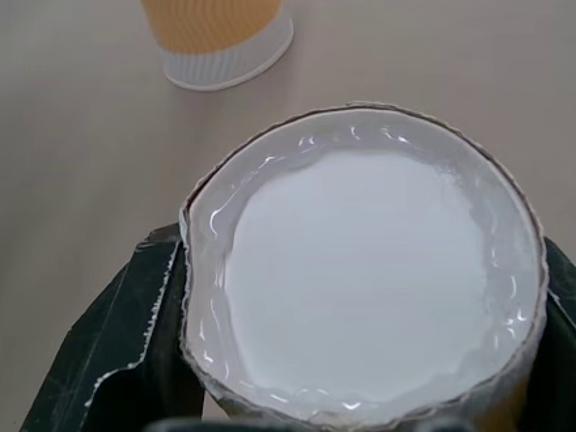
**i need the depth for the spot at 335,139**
84 mm.

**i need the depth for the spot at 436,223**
74 mm.

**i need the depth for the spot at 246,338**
68 mm.

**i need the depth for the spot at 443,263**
70 mm.

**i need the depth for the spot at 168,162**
229 mm.

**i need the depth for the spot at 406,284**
69 mm.

